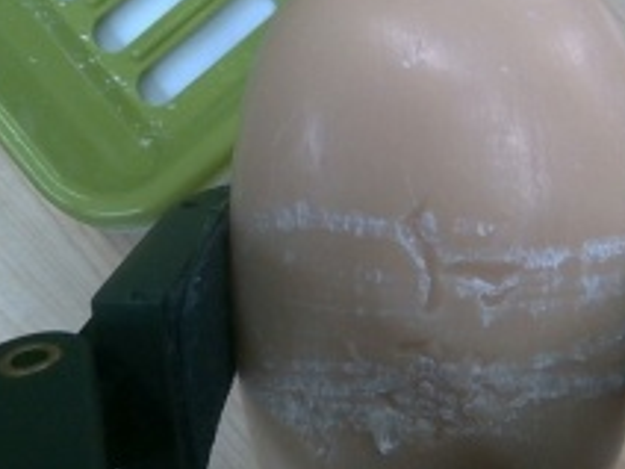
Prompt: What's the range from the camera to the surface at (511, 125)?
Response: 6.9 cm from the camera.

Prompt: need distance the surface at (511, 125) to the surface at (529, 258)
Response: Somewhere around 1.5 cm.

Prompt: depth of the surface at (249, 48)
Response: Somewhere near 15.8 cm.

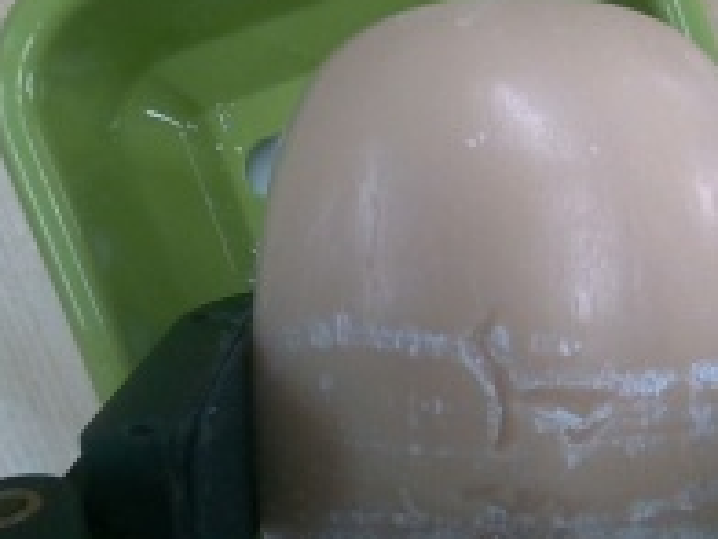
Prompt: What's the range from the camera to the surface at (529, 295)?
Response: 7.0 cm from the camera.

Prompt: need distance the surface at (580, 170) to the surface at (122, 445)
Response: Somewhere around 4.6 cm.

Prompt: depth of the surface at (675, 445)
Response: Somewhere near 7.2 cm.

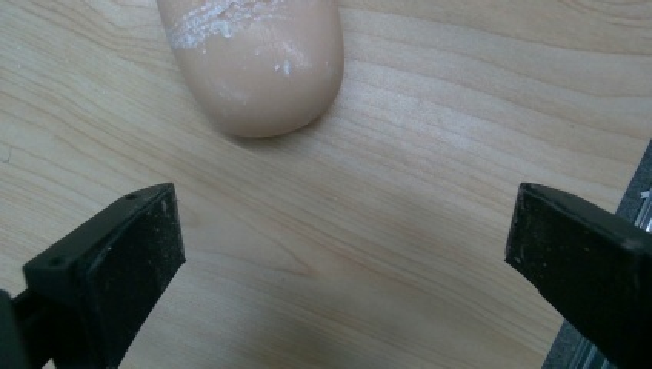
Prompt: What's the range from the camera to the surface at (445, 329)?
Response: 13.3 cm from the camera.

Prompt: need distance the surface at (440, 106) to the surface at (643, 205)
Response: Somewhere around 8.8 cm.

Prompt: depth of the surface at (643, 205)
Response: Somewhere near 12.9 cm.

